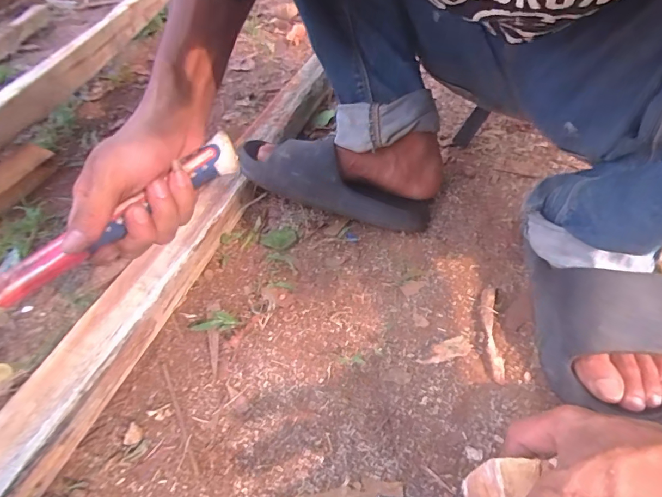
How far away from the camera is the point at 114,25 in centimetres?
78.8

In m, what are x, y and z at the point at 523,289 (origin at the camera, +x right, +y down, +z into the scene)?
(0.205, 0.044, 0.456)

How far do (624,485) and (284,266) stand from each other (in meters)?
0.347

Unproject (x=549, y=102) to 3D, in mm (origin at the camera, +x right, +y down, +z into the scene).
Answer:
(192, -129, 379)

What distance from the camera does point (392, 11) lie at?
0.424 meters

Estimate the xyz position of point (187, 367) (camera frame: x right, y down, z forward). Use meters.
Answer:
(-0.142, 0.117, 0.391)

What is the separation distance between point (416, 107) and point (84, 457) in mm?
468

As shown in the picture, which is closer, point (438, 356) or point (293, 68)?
point (438, 356)

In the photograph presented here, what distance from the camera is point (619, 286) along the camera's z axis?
1.209ft

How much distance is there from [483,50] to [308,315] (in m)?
0.326

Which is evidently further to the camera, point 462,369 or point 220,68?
point 462,369

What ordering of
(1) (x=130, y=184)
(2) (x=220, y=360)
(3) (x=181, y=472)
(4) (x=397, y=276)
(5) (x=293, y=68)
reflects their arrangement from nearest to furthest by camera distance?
(1) (x=130, y=184) < (3) (x=181, y=472) < (2) (x=220, y=360) < (4) (x=397, y=276) < (5) (x=293, y=68)

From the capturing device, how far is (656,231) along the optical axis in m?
0.271

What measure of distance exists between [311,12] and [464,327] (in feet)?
1.189

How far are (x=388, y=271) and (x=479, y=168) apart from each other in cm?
23.7

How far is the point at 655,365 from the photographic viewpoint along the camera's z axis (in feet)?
1.176

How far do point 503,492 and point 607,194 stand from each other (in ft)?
0.690

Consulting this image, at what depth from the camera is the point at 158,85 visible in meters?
0.287

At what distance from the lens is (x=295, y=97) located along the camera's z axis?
2.153 feet

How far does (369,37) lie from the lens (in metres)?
0.436

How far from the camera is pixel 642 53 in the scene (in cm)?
26.4

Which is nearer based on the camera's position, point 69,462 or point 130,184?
point 130,184

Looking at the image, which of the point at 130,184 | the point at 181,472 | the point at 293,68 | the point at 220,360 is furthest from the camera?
the point at 293,68
